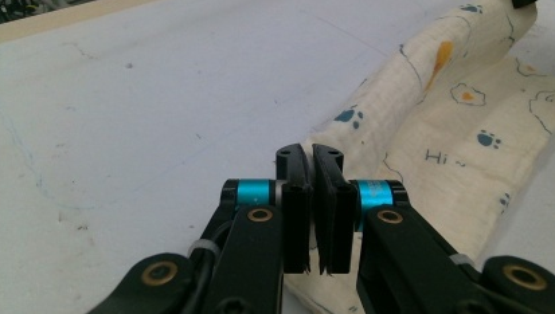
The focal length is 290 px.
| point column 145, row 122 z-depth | 20.3 cm |
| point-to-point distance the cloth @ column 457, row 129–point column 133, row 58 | 26.6 cm |
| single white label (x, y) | Not in this picture |
